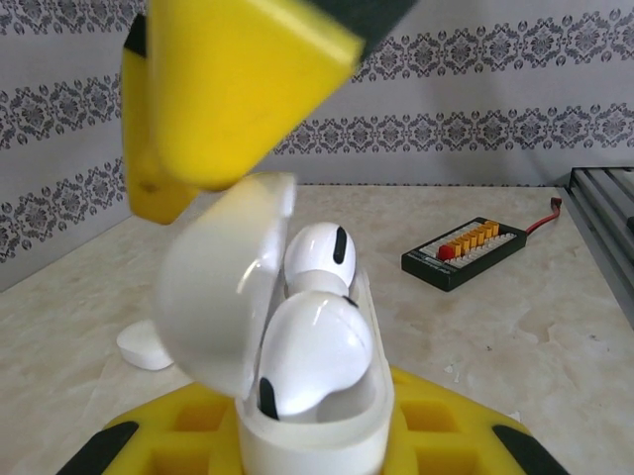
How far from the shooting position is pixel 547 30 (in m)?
0.591

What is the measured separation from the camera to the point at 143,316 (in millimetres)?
427

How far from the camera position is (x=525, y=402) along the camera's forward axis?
0.276 m

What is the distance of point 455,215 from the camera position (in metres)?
0.558

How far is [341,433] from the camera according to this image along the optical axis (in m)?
0.049

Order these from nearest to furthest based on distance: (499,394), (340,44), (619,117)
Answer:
(340,44), (499,394), (619,117)

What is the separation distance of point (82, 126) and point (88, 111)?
0.028m

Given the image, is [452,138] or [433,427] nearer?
[433,427]

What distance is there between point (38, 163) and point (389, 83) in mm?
581

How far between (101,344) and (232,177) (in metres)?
0.390

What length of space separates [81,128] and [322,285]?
0.680m

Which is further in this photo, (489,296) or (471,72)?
(471,72)

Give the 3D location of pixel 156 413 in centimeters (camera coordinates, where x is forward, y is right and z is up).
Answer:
(6.6, -2.6, -3.0)

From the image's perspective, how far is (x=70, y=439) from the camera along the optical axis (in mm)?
293

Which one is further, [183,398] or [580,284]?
[580,284]

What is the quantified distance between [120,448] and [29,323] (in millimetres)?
485

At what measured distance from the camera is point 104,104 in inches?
25.61

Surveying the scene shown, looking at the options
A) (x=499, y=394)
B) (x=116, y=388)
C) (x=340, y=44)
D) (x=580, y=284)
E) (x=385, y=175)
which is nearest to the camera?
(x=340, y=44)

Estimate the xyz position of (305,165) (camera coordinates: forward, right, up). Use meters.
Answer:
(0.834, -0.010, 0.160)

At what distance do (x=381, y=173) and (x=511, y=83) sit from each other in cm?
27.0

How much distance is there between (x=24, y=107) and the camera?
0.531 metres

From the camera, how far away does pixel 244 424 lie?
0.169 feet

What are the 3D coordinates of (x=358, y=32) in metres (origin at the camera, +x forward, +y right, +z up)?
(0.065, 0.008, 0.035)
